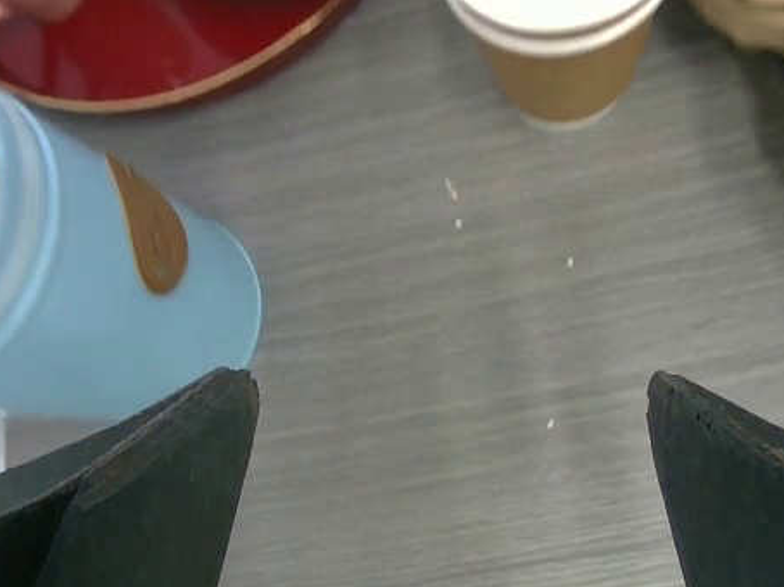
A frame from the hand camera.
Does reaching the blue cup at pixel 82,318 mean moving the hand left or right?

left

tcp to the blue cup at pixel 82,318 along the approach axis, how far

~5.5 centimeters

